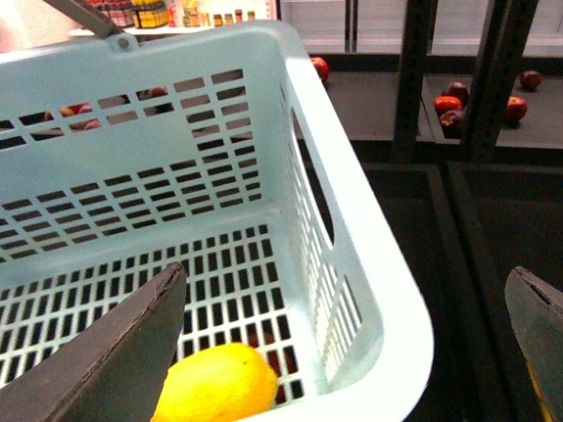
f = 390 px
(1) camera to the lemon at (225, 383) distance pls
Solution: Maybe 9.6 inches.
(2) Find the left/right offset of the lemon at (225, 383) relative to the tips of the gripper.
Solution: 2.5 inches left, more or less.
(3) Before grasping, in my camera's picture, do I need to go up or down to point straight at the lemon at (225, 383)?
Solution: Go down to aim at the lemon at (225, 383).
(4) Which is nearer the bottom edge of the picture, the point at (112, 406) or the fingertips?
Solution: The point at (112, 406) is closer to the bottom edge than the fingertips.
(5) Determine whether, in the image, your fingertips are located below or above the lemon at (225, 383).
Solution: In the image, the fingertips are above the lemon at (225, 383).
